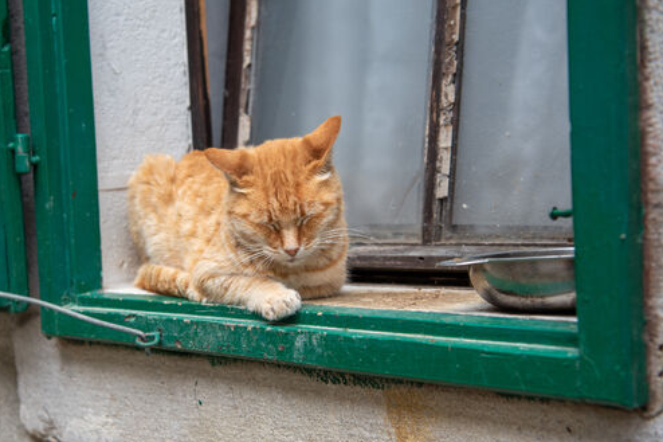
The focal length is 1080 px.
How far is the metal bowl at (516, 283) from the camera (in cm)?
82.1
